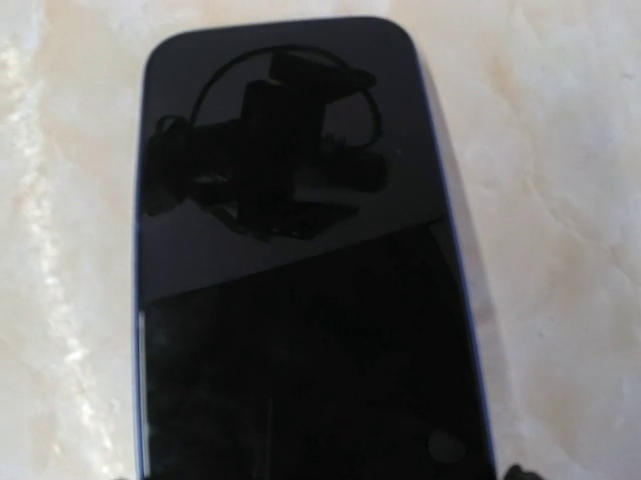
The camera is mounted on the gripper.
Let me know the depth of the spot at 380,224.
1) 789 millimeters
2) 113 millimeters
3) 215 millimeters
4) 412 millimeters
2

From the spot at 224,396, how far is the spot at 601,257?
1) 77 millimeters
2) 276 millimeters
3) 118 millimeters
4) 181 millimeters
3

What's the depth of the spot at 579,418 in this frame?
1) 238 millimeters
2) 85 millimeters
3) 142 millimeters
4) 399 millimeters
3

Along the viewing direction, how far away is the spot at 336,231?
1) 111 millimeters
2) 57 millimeters
3) 216 millimeters
4) 421 millimeters
1

Depth comparison between the spot at 224,396 and the spot at 571,353: which is farther?
1) the spot at 224,396
2) the spot at 571,353
2

Say the depth of the spot at 601,257.
1) 145 millimeters
2) 674 millimeters
3) 312 millimeters
4) 1455 millimeters
1

